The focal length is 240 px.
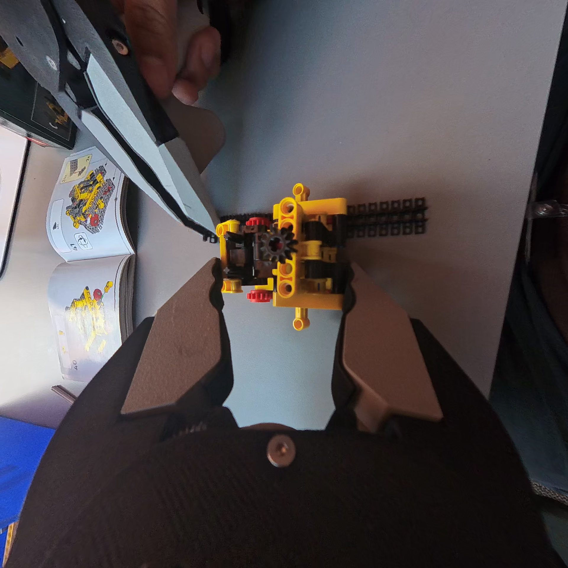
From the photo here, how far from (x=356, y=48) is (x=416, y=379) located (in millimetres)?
205

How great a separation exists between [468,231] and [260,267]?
116 mm

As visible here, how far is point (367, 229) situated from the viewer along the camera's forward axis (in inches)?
5.92

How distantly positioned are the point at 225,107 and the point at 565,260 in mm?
298

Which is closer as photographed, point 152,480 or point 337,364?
point 152,480

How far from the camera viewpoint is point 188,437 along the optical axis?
52 mm

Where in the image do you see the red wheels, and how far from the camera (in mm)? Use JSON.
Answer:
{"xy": [259, 296], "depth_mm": 137}

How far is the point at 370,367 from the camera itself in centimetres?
7.1

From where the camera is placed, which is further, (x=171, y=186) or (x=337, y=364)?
(x=171, y=186)

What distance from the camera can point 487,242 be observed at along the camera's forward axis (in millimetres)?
129

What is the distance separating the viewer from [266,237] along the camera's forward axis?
0.11 meters

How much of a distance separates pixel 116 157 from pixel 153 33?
73mm

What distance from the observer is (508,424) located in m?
0.24

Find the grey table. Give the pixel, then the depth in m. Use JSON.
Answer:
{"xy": [384, 107], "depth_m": 0.150}

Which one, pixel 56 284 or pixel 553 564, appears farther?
pixel 56 284

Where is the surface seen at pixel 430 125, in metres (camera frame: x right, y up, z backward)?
(0.087, 0.094, -0.141)

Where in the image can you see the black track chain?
(387, 221)

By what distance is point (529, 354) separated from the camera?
0.23 m

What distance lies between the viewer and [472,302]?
130 mm

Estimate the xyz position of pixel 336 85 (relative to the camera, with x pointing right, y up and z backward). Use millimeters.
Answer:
(36, 135, -162)
